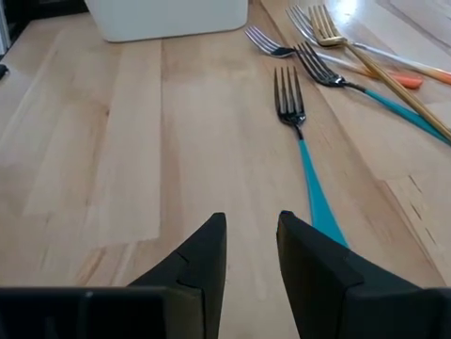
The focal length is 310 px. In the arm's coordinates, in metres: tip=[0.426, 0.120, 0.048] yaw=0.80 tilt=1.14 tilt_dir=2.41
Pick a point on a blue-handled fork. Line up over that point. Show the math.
Blue-handled fork: at (304, 141)
Spot straight below the gripper: (260, 293)
Error right in the picture ≈ 0.041 m
Error up in the picture ≈ 0.108 m
Picture right, in the arm's axes = (cos(yaw), sin(yaw)) = (cos(0.80), sin(0.80)) = (0.697, 0.717)
Picture up, in the arm's axes = (-sin(yaw), cos(yaw)) = (-0.717, 0.697)
Move = error right * picture right + error up * picture up = 0.041 * (0.697, 0.717) + 0.108 * (-0.717, 0.697) = (-0.049, 0.105) m
Target = tip + move = (0.426, 0.120) + (-0.049, 0.105) = (0.377, 0.225) m
Distance to move = sqrt((-0.049)^2 + 0.105^2) = 0.116 m
Lined up to begin with (within 0.02 m)? 0.116 >= 0.02, so no
